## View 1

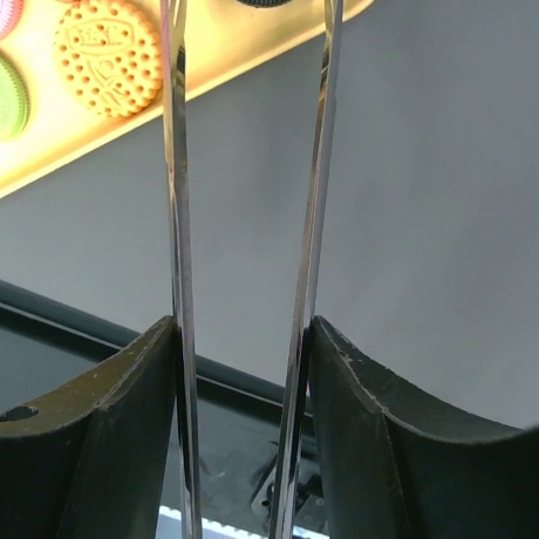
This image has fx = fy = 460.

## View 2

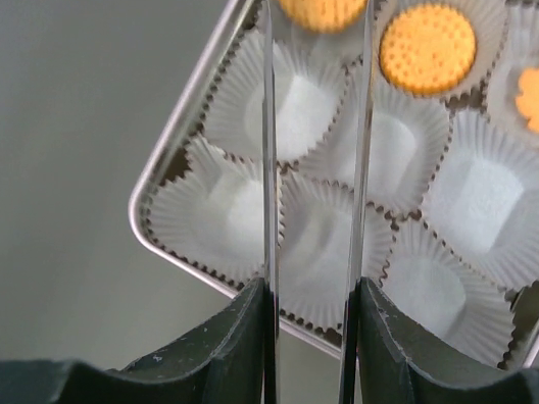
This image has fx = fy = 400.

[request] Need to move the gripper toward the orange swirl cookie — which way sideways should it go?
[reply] right
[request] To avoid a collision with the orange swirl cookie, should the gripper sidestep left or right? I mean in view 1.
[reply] right
